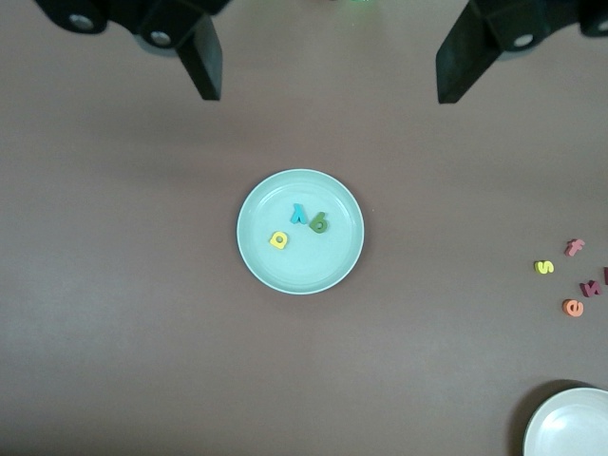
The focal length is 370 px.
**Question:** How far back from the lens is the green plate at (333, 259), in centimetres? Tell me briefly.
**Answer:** The green plate at (333, 259) sits 58.3 cm from the camera.

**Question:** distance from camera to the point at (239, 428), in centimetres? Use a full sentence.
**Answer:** The point at (239, 428) has a depth from the camera of 54.6 cm.

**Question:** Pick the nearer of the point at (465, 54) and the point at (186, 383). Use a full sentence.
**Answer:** Checking the point at (465, 54) against the point at (186, 383), the one with less depth is the point at (465, 54).

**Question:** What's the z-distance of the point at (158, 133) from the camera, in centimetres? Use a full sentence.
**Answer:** Relative to the camera, the point at (158, 133) sits at a depth of 62.1 cm.

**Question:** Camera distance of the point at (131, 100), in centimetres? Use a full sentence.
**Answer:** Seen from the camera, the point at (131, 100) lies at a depth of 63.1 cm.

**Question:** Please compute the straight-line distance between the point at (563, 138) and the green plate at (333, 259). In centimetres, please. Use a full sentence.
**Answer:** The real-world distance between the point at (563, 138) and the green plate at (333, 259) is approximately 45.4 cm.

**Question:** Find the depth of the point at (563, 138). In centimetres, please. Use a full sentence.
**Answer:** In camera coordinates, the point at (563, 138) has a depth of 62.8 cm.

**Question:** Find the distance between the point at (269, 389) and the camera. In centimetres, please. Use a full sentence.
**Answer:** As far as I can tell, the point at (269, 389) is 55.5 cm from the camera.

